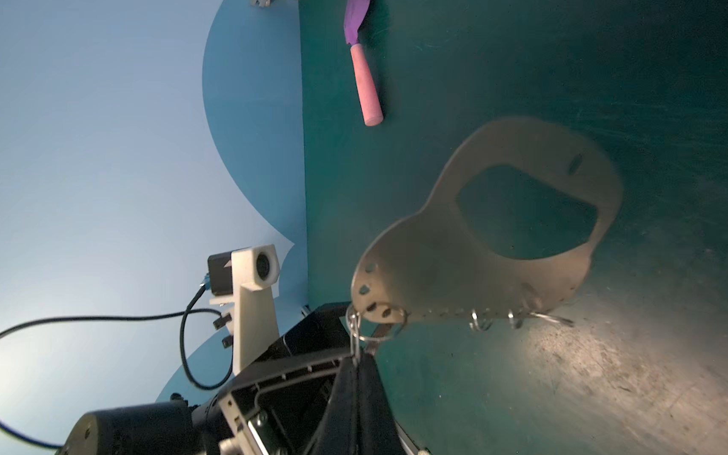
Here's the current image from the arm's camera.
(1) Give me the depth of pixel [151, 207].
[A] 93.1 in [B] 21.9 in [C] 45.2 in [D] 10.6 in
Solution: B
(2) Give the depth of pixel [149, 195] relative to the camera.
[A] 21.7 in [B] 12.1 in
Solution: A
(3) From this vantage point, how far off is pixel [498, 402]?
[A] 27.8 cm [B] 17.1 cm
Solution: A
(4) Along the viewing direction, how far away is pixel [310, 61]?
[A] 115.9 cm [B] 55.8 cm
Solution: B
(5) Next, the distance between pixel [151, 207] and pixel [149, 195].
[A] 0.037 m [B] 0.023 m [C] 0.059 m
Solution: B
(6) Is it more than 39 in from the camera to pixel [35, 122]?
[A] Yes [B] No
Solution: B
